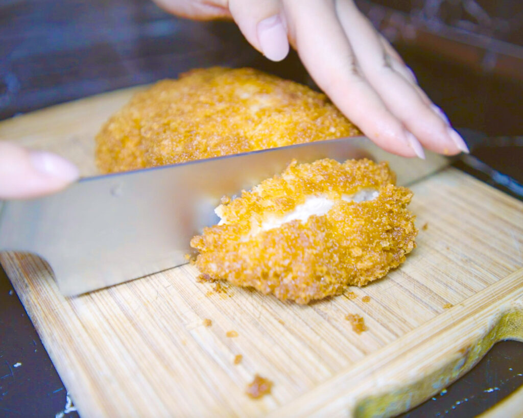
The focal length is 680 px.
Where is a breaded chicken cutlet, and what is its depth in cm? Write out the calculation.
Pixel: (215, 119)
Opposite edges: (98, 134), (332, 105)
Apparent size = sqrt((332 - 98)**2 + (134 - 105)**2) = 236 px
Real size ~ 11.0 cm
Distance from the camera = focal length * real size / apparent size = 680 * 11.0 / 236 = 31.7 cm
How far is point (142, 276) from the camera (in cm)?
28.4
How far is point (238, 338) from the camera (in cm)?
25.5
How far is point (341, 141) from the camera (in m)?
0.300
